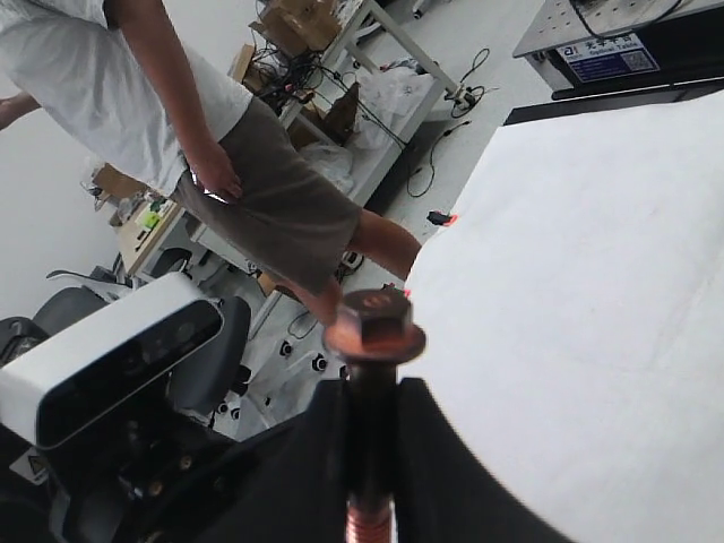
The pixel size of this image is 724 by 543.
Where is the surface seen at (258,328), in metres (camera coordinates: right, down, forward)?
(-0.595, 0.436, 2.995)

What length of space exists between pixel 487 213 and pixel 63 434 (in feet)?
2.106

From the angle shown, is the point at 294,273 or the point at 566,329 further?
the point at 294,273

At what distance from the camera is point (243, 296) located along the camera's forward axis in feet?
10.687

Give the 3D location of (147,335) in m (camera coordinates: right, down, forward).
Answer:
(-0.061, 0.024, 0.153)

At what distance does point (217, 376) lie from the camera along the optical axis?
1.999 metres

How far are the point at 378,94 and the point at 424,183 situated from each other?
0.540 meters

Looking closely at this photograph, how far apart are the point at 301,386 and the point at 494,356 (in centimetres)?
182.5

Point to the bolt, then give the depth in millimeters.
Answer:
(373, 330), 97 millimeters

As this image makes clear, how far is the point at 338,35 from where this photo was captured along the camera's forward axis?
7.869ft

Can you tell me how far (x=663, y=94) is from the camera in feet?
2.037

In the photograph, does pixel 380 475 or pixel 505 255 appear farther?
pixel 505 255

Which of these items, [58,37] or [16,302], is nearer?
[58,37]

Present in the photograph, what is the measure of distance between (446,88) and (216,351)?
1.562m

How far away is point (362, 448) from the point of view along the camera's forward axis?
0.104 metres

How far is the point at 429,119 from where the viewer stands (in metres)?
2.841

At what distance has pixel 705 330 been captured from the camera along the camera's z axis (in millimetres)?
432

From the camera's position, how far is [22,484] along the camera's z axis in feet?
0.607
